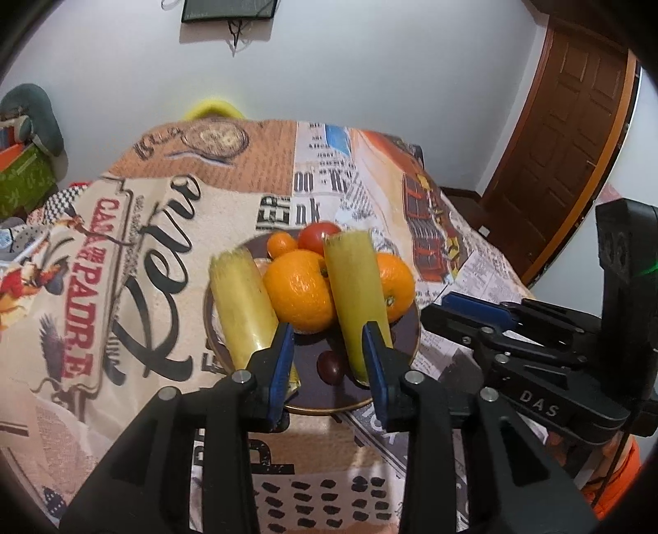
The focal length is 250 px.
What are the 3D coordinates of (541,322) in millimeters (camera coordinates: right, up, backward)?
(139, -38, -119)

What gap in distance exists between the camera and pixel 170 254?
0.229 m

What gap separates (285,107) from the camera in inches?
41.12

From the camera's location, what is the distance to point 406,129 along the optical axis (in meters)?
1.331

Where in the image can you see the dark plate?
[395, 329]

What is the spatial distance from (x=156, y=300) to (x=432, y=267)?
12.22 inches

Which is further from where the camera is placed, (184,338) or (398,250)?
(398,250)

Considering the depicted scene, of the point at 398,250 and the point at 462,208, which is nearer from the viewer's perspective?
the point at 398,250

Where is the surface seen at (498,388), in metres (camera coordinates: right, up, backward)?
(0.070, -0.051, -0.079)

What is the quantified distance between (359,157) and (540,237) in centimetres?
177.9

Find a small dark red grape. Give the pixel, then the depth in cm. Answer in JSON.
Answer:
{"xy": [330, 367], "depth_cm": 18.3}

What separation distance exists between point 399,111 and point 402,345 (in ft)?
4.698

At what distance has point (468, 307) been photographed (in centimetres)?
15.2

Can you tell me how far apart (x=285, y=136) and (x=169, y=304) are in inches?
15.72

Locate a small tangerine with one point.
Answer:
[282,245]

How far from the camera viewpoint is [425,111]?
4.137ft

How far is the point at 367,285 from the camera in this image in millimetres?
162

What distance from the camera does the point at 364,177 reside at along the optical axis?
40.7 cm

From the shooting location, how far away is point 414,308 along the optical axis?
0.756 feet

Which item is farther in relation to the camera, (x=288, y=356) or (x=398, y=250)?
(x=398, y=250)
